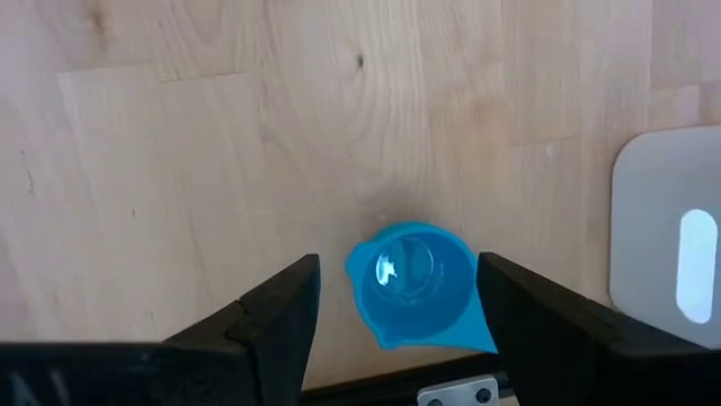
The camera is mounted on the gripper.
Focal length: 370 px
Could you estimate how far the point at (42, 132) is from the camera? 18.0 centimetres
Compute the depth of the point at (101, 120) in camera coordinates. 18.3 centimetres
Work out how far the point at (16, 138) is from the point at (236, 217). 11.2 centimetres
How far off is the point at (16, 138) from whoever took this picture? 17.9 centimetres
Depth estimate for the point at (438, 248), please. 20.4 centimetres
